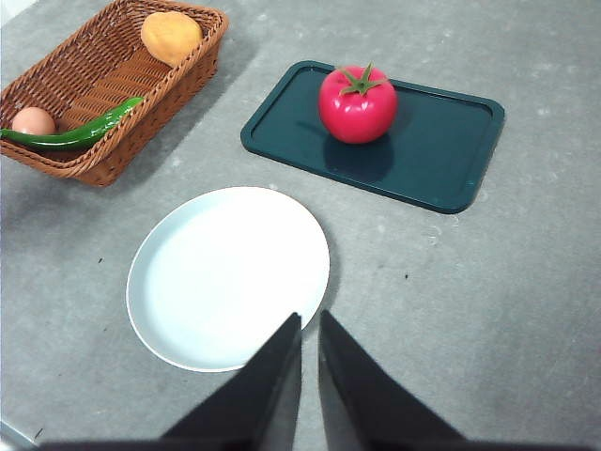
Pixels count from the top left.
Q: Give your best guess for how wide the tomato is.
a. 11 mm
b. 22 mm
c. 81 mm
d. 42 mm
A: c.
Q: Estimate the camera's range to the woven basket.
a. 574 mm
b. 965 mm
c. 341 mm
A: a.
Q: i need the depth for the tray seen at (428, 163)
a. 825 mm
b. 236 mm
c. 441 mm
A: c.
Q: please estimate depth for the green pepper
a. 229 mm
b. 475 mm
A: b.
